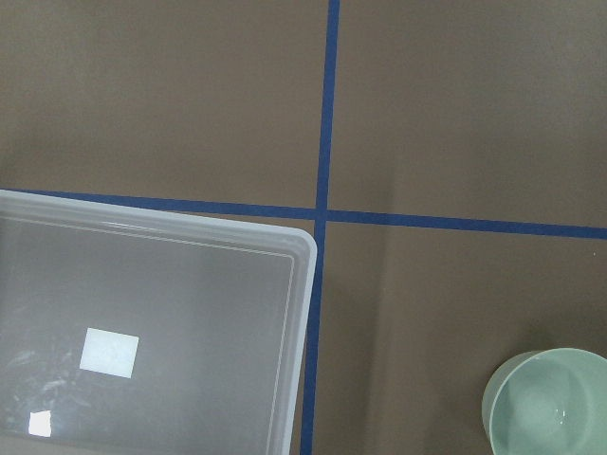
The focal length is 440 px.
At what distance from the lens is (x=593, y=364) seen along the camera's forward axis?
0.347 meters

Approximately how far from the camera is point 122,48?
0.395m

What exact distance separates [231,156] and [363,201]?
122mm

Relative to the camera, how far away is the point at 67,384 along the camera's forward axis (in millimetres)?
370

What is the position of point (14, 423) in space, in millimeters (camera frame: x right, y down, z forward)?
(-243, 162, 368)

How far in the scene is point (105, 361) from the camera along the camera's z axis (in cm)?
37.2

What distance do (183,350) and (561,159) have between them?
14.44 inches

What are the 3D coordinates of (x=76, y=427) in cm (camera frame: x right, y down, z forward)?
(-19.0, 16.5, 36.7)

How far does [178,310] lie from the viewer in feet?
1.233

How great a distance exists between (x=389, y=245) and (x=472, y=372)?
12.7 centimetres

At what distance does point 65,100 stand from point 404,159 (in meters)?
0.305

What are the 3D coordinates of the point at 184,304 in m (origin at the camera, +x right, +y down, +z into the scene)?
(-0.102, 0.064, 0.376)

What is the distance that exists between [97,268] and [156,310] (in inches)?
2.48

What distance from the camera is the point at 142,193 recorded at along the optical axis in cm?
38.5

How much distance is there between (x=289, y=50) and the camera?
1.297ft

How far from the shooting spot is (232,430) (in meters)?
0.368

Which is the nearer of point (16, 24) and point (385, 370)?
point (385, 370)

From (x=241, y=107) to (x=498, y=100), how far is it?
22.8 cm

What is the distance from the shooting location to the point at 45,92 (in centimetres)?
39.2
